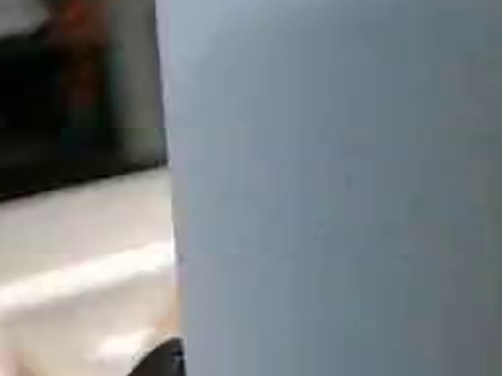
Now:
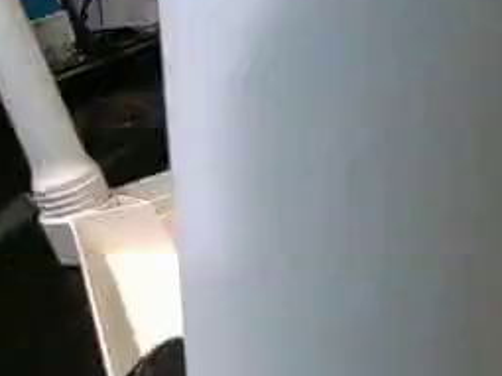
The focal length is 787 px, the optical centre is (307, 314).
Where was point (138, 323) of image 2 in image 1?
out of view
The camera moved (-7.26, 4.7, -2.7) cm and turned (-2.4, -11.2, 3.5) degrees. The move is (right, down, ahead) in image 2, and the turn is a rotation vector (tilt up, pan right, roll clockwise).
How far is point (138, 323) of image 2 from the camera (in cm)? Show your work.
In image 1: out of view, so can't triangulate
Depth by eye ≈ 42.1 cm
